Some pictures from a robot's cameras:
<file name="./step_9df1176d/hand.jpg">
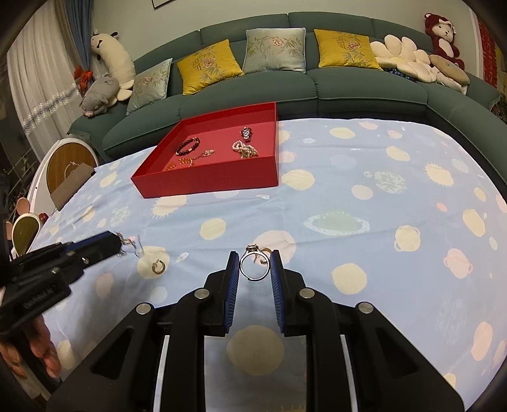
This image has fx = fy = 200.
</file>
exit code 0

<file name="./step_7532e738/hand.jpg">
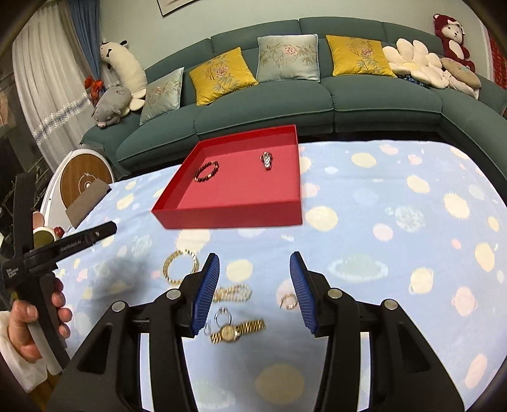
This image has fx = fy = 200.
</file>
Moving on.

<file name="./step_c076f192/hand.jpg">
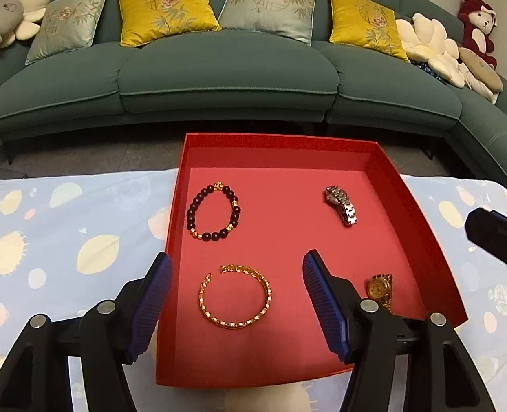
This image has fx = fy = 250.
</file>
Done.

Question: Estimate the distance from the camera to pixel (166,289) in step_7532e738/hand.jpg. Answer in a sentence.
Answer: I'd estimate 9.3 inches.

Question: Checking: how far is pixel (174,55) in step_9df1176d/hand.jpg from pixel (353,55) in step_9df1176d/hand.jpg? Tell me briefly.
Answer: About 53.0 inches.

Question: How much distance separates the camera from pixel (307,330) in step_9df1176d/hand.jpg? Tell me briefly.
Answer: 2.5 inches or so.

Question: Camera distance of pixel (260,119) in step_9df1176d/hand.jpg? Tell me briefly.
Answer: Somewhere near 16.7 inches.

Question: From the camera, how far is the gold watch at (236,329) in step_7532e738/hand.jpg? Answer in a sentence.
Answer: It's about 7.0 inches away.

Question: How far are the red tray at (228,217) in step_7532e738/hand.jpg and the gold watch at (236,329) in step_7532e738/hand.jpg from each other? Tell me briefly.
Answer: ~5.9 inches

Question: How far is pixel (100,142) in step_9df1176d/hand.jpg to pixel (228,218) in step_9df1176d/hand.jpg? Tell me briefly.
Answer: approx 56.0 inches

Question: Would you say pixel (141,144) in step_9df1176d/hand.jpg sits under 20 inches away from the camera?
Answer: no

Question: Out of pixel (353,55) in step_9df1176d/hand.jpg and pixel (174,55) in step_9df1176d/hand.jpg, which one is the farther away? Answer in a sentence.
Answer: The more distant is pixel (174,55) in step_9df1176d/hand.jpg.

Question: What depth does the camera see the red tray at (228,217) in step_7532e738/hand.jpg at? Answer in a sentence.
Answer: The camera is 10.7 inches from the red tray at (228,217) in step_7532e738/hand.jpg.

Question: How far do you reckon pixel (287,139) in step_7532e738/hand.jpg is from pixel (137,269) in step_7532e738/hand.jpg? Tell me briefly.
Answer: Just about 15.7 inches.

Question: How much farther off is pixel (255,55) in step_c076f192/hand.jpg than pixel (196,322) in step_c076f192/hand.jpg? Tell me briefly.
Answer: 20.5 inches more distance.

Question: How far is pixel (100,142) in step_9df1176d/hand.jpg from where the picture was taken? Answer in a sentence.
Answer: The camera is 40.6 inches from pixel (100,142) in step_9df1176d/hand.jpg.

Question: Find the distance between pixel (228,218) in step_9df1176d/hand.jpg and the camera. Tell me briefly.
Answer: Depth: 9.4 inches.

